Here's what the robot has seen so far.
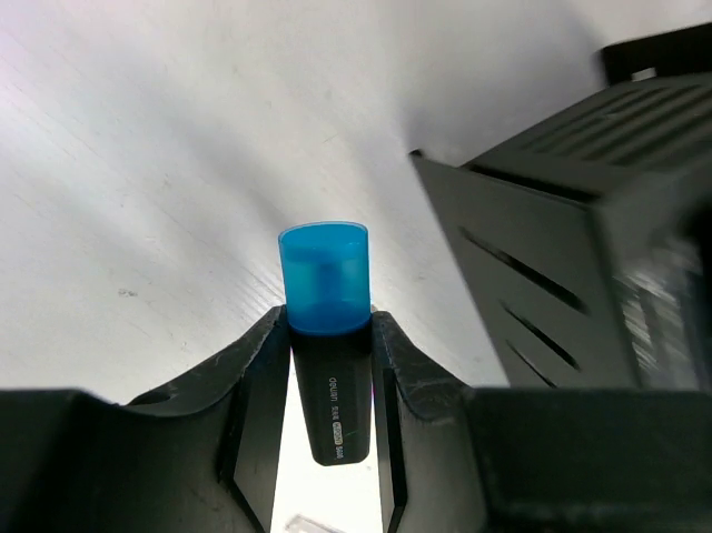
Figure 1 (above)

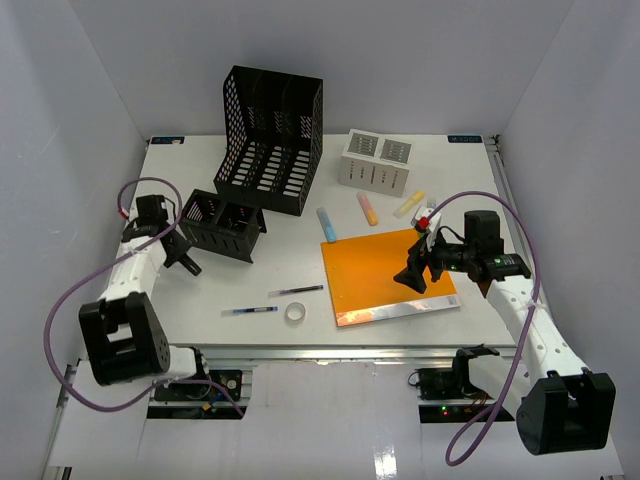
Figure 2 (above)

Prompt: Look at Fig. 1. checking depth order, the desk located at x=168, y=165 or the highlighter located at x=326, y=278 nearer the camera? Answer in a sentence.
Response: Of the desk located at x=168, y=165 and the highlighter located at x=326, y=278, nearest the camera position is the highlighter.

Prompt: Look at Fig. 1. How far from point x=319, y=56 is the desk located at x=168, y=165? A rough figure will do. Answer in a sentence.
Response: Taking depth into account, the desk located at x=168, y=165 and point x=319, y=56 are 8 cm apart.

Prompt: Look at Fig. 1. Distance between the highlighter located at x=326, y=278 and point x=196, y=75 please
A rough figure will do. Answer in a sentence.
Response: The distance from the highlighter located at x=326, y=278 to point x=196, y=75 is 11 cm.

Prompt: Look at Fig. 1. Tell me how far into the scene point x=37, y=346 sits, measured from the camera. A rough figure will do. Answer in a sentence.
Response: The range from the camera to point x=37, y=346 is 20 cm.

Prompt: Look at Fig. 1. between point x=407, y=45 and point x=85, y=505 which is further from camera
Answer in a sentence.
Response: Comparing point x=85, y=505 and point x=407, y=45, the more distant object is point x=407, y=45.

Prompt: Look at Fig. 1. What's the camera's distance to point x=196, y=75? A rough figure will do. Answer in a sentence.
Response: The distance between the camera and point x=196, y=75 comes out to 18 cm.

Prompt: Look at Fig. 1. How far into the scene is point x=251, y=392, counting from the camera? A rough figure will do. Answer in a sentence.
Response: Point x=251, y=392 sits 10 cm from the camera.

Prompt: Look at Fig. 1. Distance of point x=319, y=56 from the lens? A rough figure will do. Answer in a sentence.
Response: Measured from the camera, point x=319, y=56 is 18 cm away.

